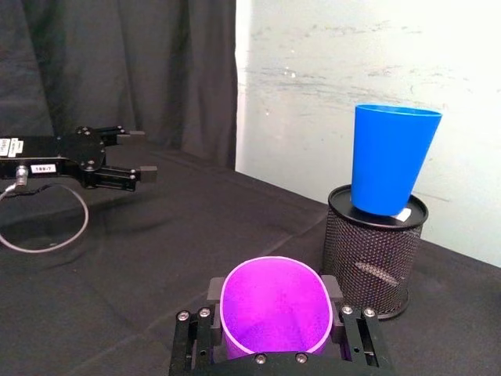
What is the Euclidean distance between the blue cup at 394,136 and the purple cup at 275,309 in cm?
About 14.3 cm.

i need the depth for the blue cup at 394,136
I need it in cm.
Somewhere near 21.6 cm.

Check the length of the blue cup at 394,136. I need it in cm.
Estimated 9.4 cm.

